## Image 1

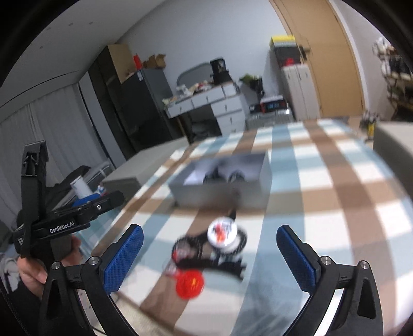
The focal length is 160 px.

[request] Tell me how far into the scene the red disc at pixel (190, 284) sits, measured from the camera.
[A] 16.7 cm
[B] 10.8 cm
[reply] A
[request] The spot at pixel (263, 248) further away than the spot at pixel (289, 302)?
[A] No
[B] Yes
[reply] B
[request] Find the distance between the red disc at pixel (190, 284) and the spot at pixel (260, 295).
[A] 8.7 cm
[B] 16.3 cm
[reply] A
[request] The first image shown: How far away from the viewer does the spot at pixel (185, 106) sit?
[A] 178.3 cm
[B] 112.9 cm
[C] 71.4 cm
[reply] A
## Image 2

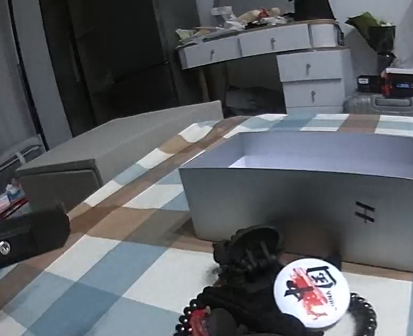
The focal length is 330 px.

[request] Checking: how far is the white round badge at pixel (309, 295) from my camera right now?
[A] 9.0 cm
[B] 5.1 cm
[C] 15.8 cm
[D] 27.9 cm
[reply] C
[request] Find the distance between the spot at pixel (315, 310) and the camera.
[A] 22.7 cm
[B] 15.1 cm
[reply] B
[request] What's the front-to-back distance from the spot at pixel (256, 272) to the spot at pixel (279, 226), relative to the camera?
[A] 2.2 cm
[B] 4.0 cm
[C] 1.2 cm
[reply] B
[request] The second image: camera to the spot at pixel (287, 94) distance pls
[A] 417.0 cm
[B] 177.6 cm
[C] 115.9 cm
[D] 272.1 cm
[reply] B
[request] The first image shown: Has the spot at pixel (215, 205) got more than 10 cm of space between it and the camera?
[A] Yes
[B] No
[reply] A
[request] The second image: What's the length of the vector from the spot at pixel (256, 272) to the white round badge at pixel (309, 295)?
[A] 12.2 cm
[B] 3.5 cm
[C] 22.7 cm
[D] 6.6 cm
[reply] B
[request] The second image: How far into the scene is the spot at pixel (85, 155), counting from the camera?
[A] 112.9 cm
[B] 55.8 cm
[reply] B
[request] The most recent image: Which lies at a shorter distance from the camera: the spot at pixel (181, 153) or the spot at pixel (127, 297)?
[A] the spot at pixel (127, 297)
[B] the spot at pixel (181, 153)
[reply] A
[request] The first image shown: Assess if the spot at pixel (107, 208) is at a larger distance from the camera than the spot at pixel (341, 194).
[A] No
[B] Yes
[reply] A
